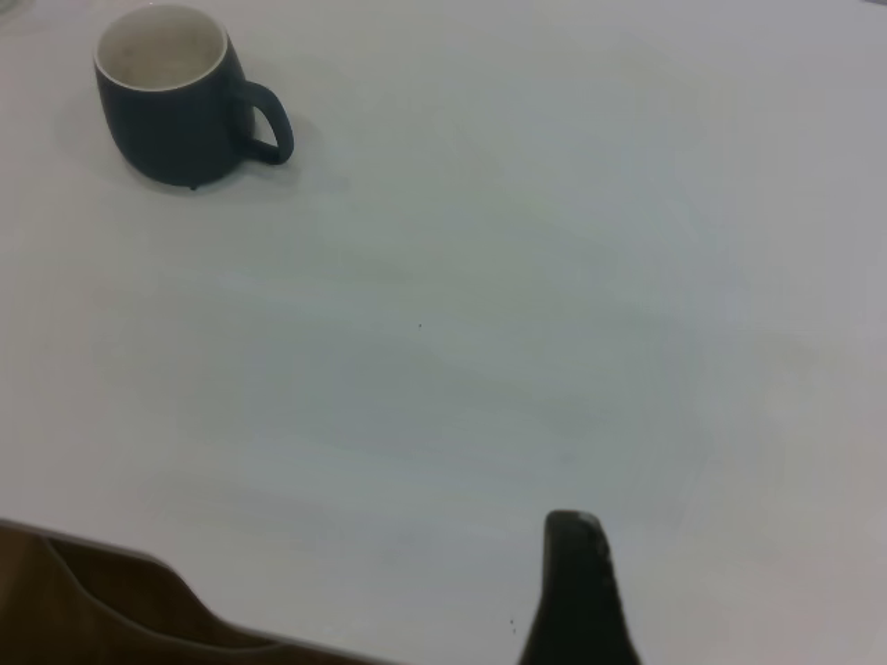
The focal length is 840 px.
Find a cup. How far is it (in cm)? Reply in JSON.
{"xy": [180, 100], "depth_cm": 50.4}
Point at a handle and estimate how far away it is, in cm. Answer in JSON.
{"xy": [251, 93], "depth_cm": 52.8}
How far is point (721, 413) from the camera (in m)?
0.505
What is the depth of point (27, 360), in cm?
51.3
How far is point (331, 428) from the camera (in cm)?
49.6
